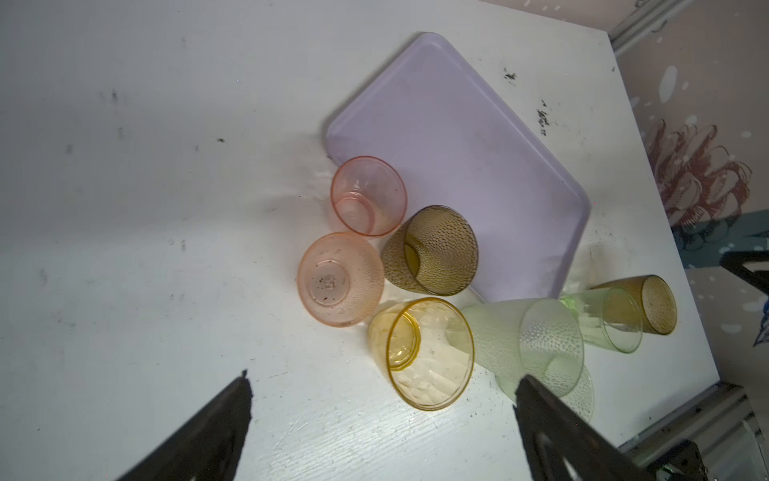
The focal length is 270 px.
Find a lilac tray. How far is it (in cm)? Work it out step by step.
Location: (428, 119)
Edge pixels: (372, 82), (564, 279)
Span in pixels = sqrt((564 - 372)^2 + (279 - 82)^2) = 275 px
Actual span: about 39.0 cm
Depth = focal length * actual span / span in pixels = 270 * 39.0 / 275 = 38.3 cm
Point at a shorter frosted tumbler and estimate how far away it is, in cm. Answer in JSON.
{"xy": [527, 336], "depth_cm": 23.3}
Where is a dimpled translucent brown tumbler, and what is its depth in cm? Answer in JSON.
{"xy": [431, 249], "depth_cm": 31.5}
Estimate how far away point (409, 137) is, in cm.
37.0
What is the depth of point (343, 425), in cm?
27.4
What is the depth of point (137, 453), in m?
0.220
